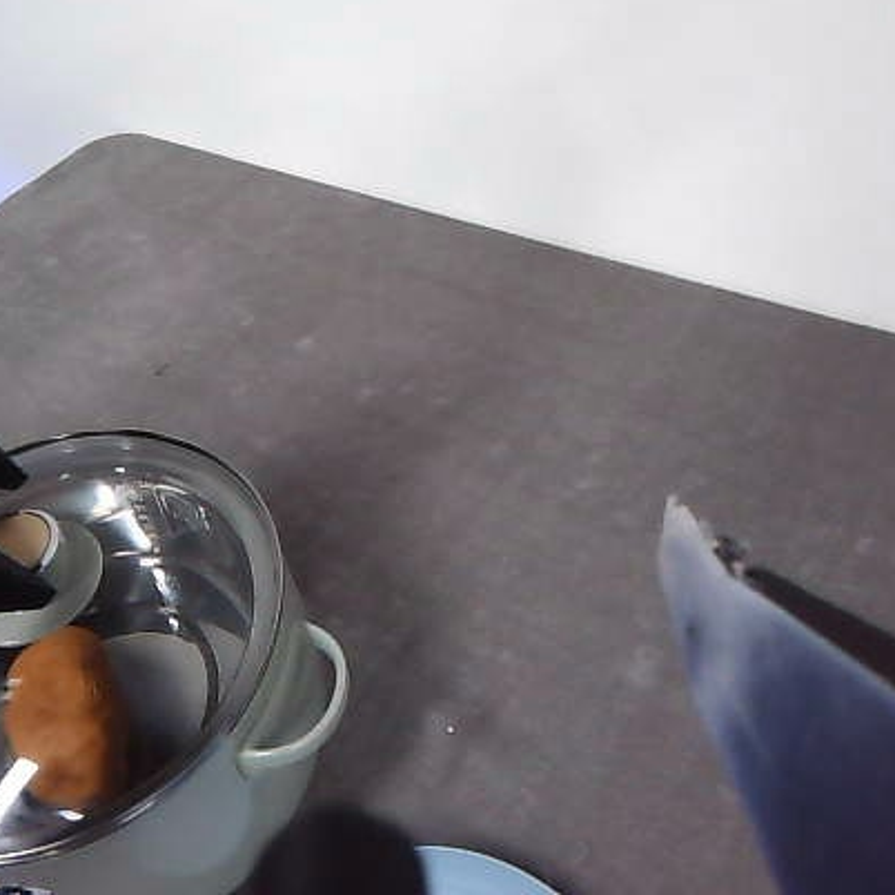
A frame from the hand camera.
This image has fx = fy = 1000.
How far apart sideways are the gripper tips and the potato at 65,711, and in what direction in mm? Left 111 mm.
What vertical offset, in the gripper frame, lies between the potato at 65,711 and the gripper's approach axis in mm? Down 226 mm.
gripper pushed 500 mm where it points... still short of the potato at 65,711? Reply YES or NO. NO.
